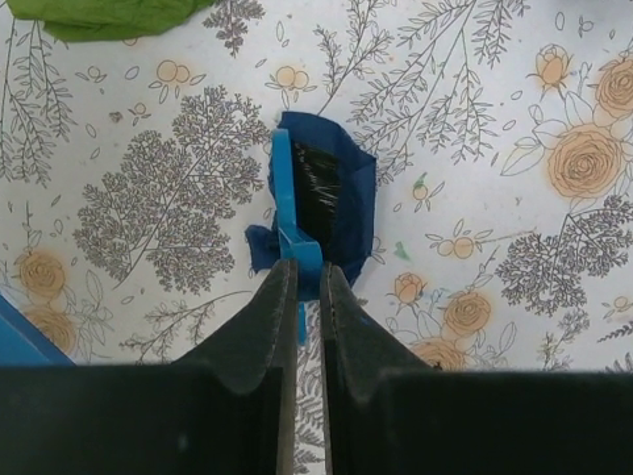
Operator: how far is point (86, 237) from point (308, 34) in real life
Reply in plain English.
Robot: Around 16.6cm.
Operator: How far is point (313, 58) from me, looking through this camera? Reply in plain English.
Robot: Depth: 25.4cm.
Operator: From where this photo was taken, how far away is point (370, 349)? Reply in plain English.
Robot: 8.6cm, roughly.
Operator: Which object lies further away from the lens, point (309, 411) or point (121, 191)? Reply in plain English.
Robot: The more distant is point (309, 411).
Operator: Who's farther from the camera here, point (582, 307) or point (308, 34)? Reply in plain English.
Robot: Point (582, 307), it's more distant.
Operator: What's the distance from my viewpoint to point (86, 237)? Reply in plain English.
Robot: About 29.0cm from the camera.
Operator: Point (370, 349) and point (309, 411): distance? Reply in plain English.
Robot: I'd say 26.4cm.
